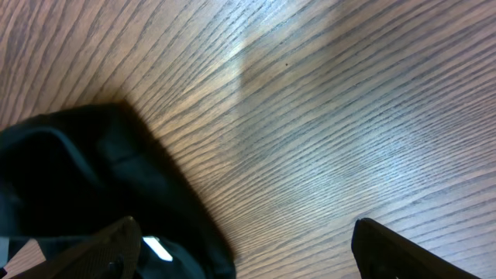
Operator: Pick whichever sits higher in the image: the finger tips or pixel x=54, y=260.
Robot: the finger tips
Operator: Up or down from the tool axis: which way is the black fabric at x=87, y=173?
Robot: down
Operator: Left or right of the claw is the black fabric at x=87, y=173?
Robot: left
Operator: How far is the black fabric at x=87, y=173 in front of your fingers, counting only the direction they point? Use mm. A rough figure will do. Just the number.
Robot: 101
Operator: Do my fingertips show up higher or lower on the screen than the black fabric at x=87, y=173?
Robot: lower
